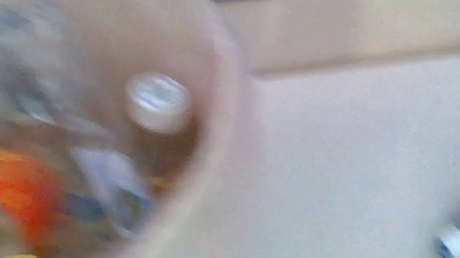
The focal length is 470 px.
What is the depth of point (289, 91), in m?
0.602
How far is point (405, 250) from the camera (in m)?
0.481
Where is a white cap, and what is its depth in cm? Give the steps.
Pixel: (157, 97)
Endpoints: (129, 103), (190, 103)
Size in pixels = 190 − 129 = 61 px
True size ≈ 3.5 cm
Distance from the camera = focal length × true size / size in pixels = 470 × 3.5 / 61 = 27.0 cm
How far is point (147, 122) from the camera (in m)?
0.274
